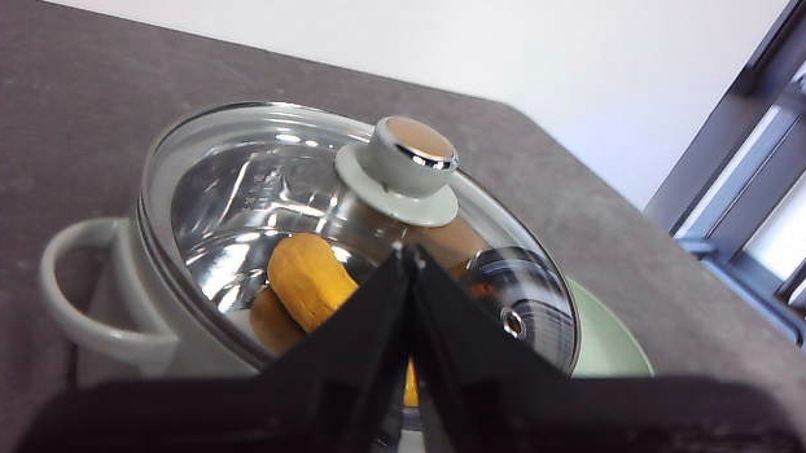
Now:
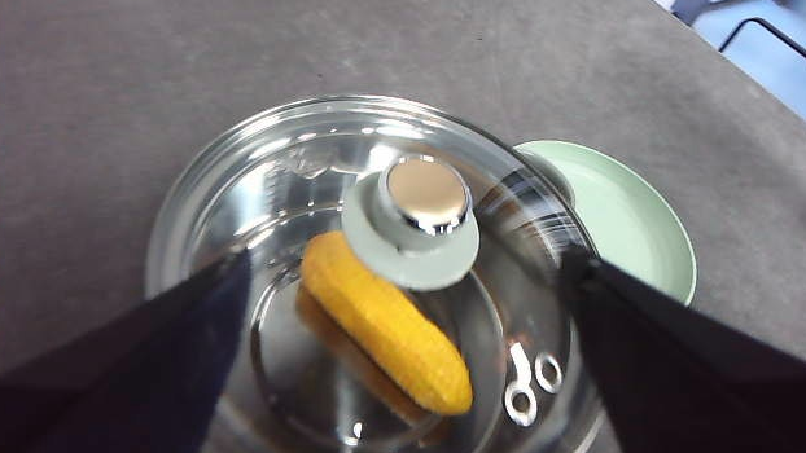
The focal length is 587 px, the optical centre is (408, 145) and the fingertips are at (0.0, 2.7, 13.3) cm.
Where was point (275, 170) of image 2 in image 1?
[264, 174]
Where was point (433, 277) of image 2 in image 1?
[413, 216]
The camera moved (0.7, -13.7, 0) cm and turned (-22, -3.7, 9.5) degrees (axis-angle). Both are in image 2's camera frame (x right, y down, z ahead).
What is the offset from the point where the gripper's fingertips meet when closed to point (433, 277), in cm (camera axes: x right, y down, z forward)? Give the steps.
In image 1: (413, 216)
Lens distortion: small
Without the rotation = (413, 216) rotated by (22, 3.7, -9.5) degrees = (445, -18)
Disparity in y = -18 - 277 = -295 px
Pixels from centre = -18 - 145 = -163 px
Depth = (focal length · move down - pixels from centre · move ahead) / disparity = (587 · (-13.7) - (-163) · 0) / (-295) = (-8041.9 - 0) / (-295) = -8041.9 / (-295) = 27.3 cm
Right of the camera = (x - centre x) · depth / focal length = (433 - 408) · 27.3 / 587 = 1.2 cm
Down from the camera = (y - centre y) · depth / focal length = (277 - 145) · 27.3 / 587 = 6.1 cm
Offset = (right, down, depth) - fingertips = (1.2, 6.1, 27.3) - (0.0, 2.7, 13.3) = (1.2, 3.4, 14.0) cm
Would the fingertips close on that exact spot? no
